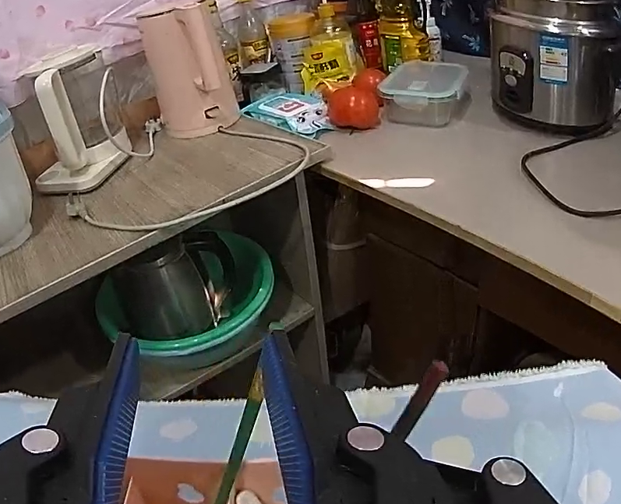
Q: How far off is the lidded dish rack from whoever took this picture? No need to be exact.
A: no lidded dish rack in view
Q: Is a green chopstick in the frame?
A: yes
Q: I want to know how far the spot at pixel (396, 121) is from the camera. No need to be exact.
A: 33 inches
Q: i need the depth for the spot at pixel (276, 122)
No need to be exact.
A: 33 inches
